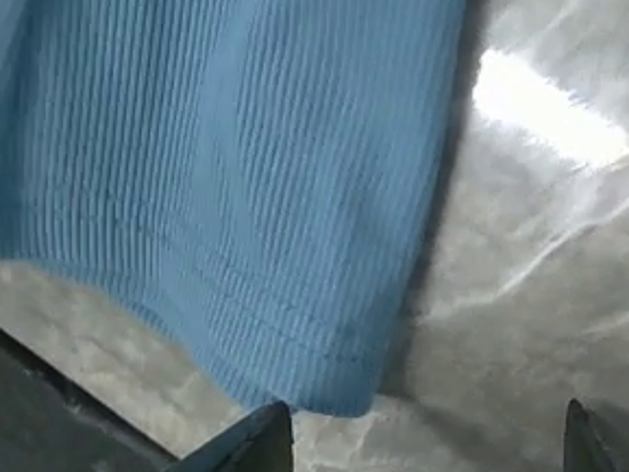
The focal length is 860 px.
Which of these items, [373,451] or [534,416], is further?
[373,451]

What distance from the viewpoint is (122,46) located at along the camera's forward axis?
0.17 m

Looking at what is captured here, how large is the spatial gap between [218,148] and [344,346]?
0.139ft

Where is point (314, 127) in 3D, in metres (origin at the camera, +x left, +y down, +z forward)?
(0.000, -0.018, 0.150)

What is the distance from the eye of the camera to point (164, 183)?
0.18m

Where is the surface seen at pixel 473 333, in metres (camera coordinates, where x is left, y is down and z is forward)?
(-0.029, 0.018, 0.154)

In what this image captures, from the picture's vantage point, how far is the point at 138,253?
0.18m

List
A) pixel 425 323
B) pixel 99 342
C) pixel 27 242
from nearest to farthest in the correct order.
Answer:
pixel 425 323 → pixel 27 242 → pixel 99 342

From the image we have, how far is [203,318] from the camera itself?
17.1cm

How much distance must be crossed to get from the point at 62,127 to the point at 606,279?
0.350 feet

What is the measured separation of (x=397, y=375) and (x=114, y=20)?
0.08 m

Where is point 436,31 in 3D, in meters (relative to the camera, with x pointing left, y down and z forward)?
(-0.019, -0.032, 0.137)

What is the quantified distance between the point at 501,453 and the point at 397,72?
7.2 cm

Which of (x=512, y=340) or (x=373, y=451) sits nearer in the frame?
(x=512, y=340)

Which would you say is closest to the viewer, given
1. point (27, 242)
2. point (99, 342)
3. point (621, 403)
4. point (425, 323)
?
point (621, 403)

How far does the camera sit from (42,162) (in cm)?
17.9

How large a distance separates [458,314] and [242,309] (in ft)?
0.13

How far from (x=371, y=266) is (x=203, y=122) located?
0.04 meters

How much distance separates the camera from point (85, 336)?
0.22 meters

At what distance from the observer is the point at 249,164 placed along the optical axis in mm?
155

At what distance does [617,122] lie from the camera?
0.13m

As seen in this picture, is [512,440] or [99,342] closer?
[512,440]

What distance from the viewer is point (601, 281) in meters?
0.14
